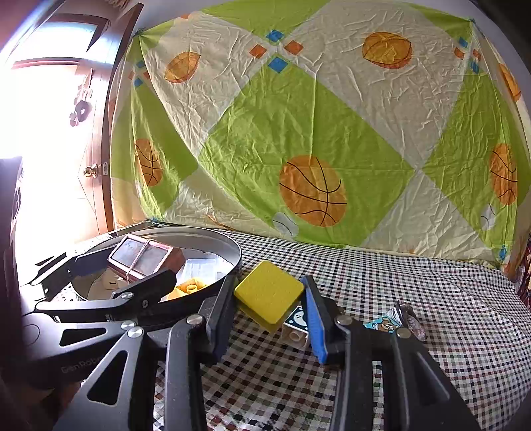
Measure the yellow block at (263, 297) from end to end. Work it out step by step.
Real span ~ 3.0 cm
Edge pixels: (250, 316), (284, 271)
Span in the image = sqrt((284 - 250)**2 + (316 - 271)**2) = 56 px
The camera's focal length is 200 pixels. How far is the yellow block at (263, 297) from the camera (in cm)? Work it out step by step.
Distance = focal length * real span / span in the image = 200 * 3.0 / 56 = 10.7 cm
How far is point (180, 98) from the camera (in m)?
0.457
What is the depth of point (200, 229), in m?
0.379
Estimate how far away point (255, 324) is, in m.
0.231
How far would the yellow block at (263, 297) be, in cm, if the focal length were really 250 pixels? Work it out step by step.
Distance = focal length * real span / span in the image = 250 * 3.0 / 56 = 13.4 cm
